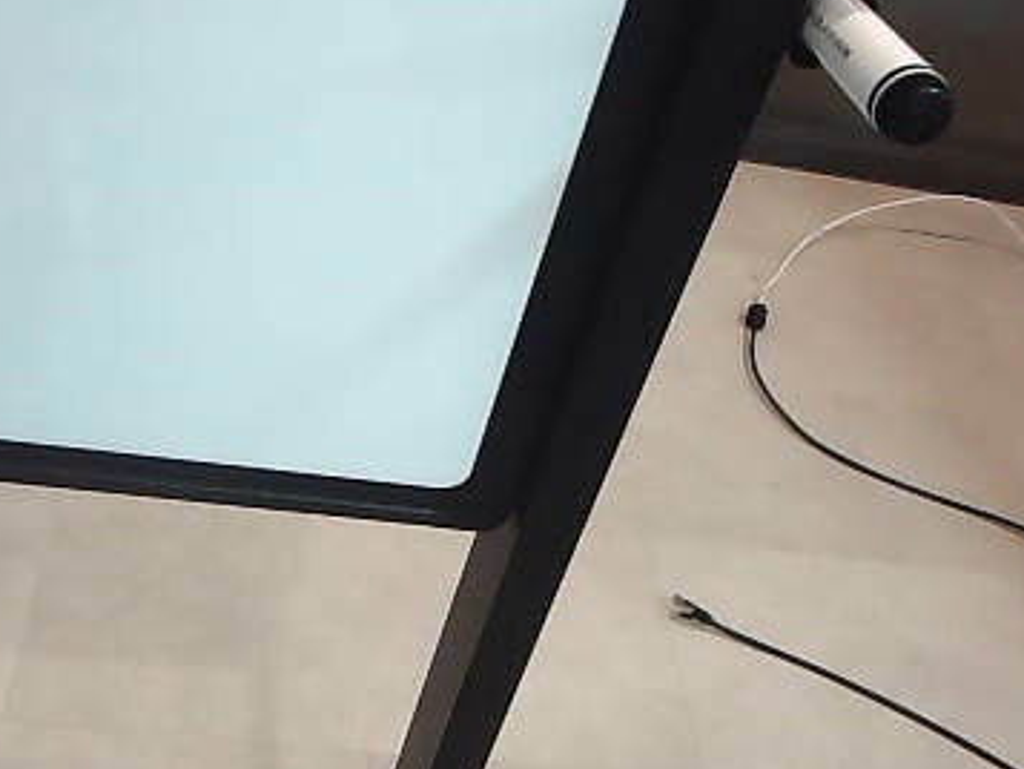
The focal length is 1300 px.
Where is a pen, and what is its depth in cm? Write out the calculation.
Position in the image: (873, 58)
Edges: (841, 89), (898, 32)
Size in pixels = √((898 − 841)² + (89 − 32)²) = 81 px
True size ≈ 1.7 cm
Depth = focal length × true size / size in pixels = 1300 × 1.7 / 81 = 27.3 cm
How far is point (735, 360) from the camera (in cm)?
174.8
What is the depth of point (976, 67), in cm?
223.7
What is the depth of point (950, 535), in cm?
155.3
